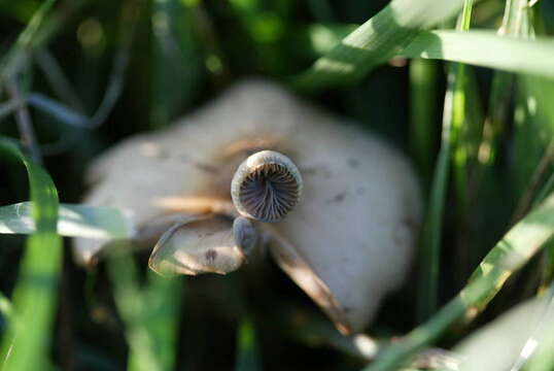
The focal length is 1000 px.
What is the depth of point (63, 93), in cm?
17.6
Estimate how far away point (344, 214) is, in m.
0.152
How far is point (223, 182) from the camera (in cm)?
15.3
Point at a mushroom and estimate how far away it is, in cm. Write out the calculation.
Location: (309, 189)
Opposite edges: (93, 164), (414, 229)
Apparent size = √((414 − 93)² + (229 − 164)²) = 328 px
Physical size ≈ 5.0 cm
Depth = focal length × physical size ÷ apparent size = 1000 × 5.0 ÷ 328 = 15.2 cm
